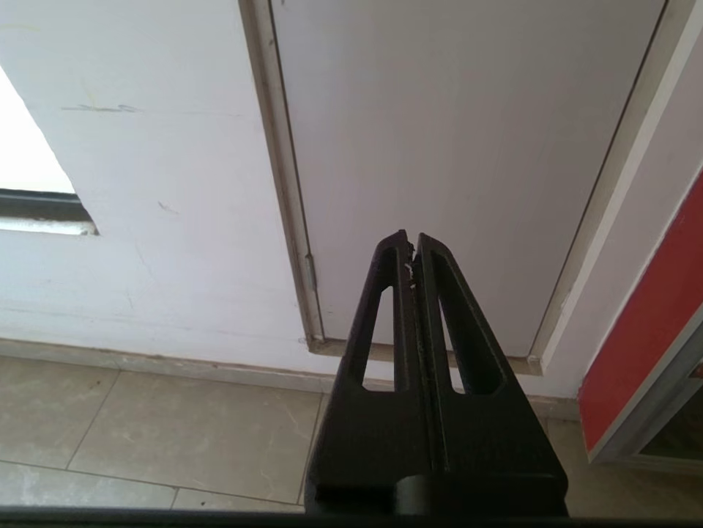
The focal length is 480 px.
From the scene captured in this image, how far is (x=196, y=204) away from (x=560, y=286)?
2.271 ft

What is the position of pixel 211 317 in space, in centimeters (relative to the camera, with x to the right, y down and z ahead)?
(-32.0, 12.1, 109.4)

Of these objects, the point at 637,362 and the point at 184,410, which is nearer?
the point at 637,362

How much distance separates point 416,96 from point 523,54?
5.94 inches

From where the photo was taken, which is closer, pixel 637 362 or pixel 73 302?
pixel 637 362

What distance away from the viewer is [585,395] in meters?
0.983

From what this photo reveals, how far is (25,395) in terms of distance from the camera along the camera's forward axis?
1.272 meters

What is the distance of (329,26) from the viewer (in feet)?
2.072

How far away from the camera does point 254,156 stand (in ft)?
2.499

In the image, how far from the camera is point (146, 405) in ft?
4.051

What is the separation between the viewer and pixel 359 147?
0.752 metres

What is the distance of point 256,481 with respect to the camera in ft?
3.588

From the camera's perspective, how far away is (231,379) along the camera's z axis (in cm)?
125.5

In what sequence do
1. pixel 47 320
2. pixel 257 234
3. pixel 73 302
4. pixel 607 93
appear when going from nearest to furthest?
pixel 607 93 < pixel 257 234 < pixel 73 302 < pixel 47 320

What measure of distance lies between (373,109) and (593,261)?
0.454 meters

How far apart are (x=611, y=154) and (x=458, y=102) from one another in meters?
0.244

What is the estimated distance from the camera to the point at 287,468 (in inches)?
43.66

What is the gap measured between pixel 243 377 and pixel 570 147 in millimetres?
944

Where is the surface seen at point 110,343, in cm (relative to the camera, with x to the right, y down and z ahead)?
(-62.9, 20.7, 125.1)

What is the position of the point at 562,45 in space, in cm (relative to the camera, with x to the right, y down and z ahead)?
(26.9, -28.0, 59.8)

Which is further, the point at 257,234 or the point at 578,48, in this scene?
the point at 257,234

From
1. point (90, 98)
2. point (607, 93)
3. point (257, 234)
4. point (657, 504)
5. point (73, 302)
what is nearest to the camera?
point (607, 93)

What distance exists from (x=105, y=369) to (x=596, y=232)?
1.261 meters
